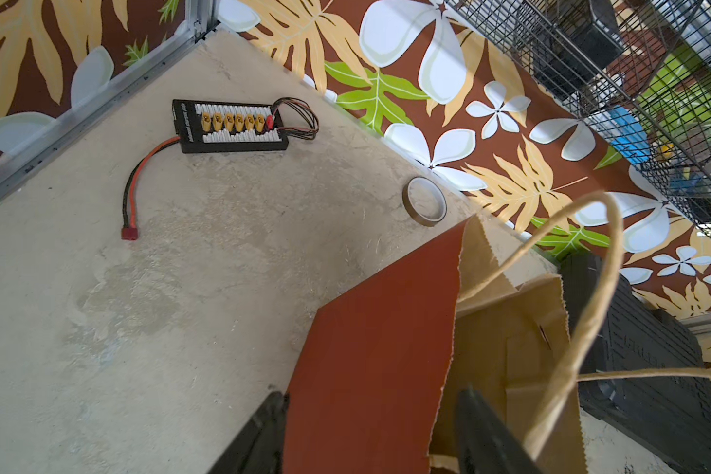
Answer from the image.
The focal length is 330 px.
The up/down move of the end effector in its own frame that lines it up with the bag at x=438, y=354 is 4.6 cm down.
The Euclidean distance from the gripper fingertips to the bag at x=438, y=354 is 8.2 cm.
